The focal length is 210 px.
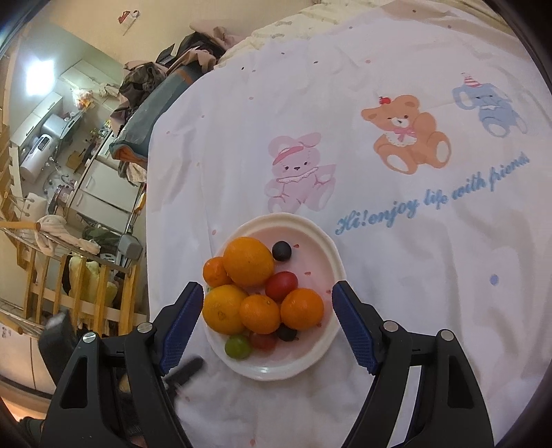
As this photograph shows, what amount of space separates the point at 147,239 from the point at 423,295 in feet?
1.688

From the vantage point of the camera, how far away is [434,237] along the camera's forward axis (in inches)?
6.17

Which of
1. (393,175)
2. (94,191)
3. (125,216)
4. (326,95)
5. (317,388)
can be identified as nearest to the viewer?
(317,388)

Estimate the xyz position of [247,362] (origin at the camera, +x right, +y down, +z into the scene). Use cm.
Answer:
(-2.3, 15.5, 21.4)

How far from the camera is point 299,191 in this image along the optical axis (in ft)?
0.916

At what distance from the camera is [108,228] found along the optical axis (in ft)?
6.220

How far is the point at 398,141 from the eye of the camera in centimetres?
20.9

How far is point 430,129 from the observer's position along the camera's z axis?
0.184 metres

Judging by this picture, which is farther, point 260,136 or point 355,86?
point 260,136

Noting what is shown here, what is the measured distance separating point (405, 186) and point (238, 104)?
42.1 cm

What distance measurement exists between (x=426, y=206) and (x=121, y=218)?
2.700 meters

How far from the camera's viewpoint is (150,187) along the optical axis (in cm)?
44.7

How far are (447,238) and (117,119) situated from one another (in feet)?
3.358

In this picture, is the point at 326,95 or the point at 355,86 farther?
the point at 326,95

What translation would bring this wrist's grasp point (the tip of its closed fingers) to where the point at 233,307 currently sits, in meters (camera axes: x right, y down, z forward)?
(-0.039, 0.050, 0.093)

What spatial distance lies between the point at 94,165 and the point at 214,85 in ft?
7.676

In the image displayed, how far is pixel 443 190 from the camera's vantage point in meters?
0.162

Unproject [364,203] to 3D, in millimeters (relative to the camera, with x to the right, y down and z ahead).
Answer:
(106, -28, 214)

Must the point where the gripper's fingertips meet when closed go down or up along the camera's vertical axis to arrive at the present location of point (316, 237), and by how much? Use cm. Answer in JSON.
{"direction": "up", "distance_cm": 2.7}

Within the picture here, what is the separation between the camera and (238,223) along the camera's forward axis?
31.7cm

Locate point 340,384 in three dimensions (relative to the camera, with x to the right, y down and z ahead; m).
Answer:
(0.071, 0.151, 0.157)

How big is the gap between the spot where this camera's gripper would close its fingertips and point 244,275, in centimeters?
10.5

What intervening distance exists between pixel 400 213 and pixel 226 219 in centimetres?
24.8

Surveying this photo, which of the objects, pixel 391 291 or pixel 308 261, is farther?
pixel 308 261

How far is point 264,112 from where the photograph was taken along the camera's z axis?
380mm

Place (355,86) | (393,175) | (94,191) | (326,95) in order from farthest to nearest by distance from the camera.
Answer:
1. (94,191)
2. (326,95)
3. (355,86)
4. (393,175)

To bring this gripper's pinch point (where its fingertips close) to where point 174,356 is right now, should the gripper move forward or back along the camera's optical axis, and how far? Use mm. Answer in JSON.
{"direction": "back", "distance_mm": 59}
